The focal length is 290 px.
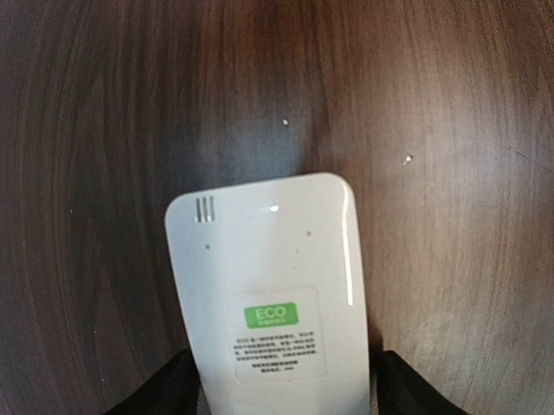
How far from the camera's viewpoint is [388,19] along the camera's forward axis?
8.7 centimetres

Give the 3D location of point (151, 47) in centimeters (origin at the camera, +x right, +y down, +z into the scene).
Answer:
(-5.2, -6.6, 9.3)

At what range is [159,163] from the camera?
9.6 centimetres

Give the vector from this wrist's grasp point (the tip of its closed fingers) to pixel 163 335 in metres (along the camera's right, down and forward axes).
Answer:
(-0.048, -0.006, 0.007)

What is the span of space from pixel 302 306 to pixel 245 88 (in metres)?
0.072

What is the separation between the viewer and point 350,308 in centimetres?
7.7

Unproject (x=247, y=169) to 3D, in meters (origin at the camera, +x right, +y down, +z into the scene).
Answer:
(-0.012, -0.015, 0.094)

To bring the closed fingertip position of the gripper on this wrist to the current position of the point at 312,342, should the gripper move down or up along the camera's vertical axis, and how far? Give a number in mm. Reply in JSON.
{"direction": "up", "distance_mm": 17}

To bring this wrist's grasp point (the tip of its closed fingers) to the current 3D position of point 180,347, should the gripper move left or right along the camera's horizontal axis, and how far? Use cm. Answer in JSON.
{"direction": "left", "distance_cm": 4.1}

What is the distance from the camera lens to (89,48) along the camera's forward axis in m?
0.095

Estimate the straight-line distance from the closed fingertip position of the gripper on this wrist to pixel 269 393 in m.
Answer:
0.014

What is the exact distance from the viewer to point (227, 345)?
0.080 m

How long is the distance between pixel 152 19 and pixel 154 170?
2.55 inches

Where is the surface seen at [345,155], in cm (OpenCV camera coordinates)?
(2.0, -2.0, 9.2)

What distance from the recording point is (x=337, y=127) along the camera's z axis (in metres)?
0.091

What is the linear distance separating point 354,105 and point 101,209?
0.331ft

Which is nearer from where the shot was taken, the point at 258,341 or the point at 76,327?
the point at 258,341

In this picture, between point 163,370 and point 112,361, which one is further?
point 112,361

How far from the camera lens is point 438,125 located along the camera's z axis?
0.088 metres

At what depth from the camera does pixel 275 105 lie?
9.2 centimetres

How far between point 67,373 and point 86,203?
94 millimetres

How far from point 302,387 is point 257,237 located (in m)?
0.049

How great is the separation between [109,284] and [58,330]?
49 millimetres

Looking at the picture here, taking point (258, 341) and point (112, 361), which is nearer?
point (258, 341)

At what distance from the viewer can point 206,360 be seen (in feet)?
0.268
